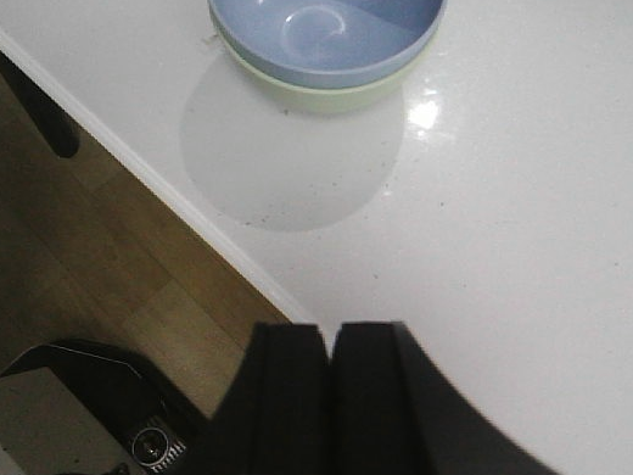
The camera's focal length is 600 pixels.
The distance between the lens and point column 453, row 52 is 398 mm.
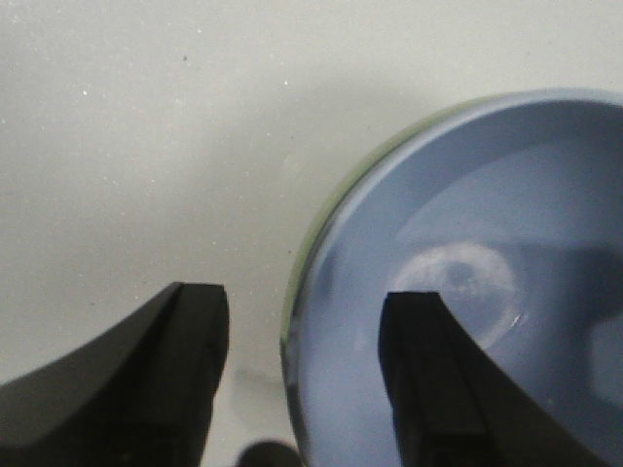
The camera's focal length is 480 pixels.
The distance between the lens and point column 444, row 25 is 181 mm.
